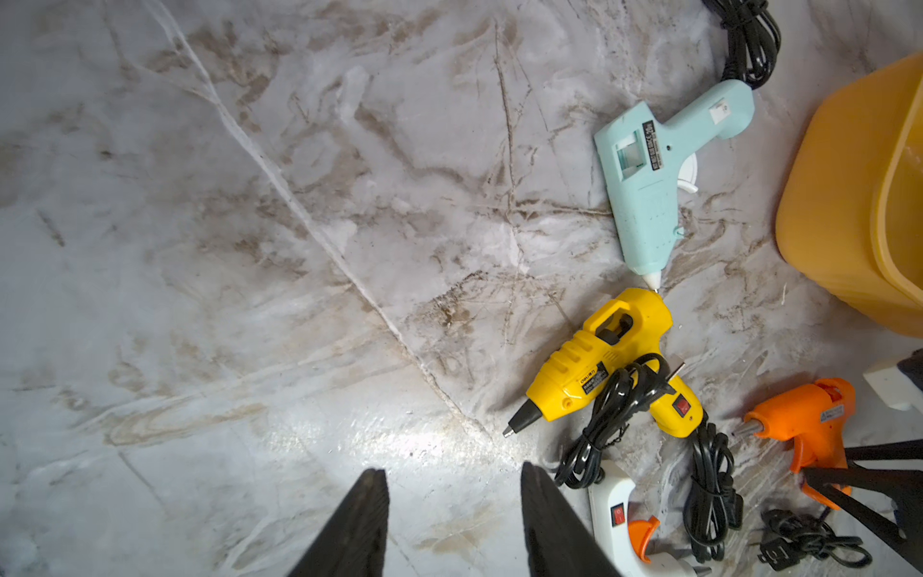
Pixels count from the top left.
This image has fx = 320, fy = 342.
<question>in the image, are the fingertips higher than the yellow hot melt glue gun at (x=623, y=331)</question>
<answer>No.</answer>
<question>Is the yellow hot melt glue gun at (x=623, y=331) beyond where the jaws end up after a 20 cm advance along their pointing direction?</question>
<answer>no</answer>
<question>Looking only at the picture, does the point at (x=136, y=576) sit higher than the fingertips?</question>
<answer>No.</answer>
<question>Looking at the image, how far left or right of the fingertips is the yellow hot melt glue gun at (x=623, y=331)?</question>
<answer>Approximately 11.3 cm to the right.</answer>
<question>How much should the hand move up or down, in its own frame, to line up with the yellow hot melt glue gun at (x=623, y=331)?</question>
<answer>The gripper should go 2.9 cm down.</answer>
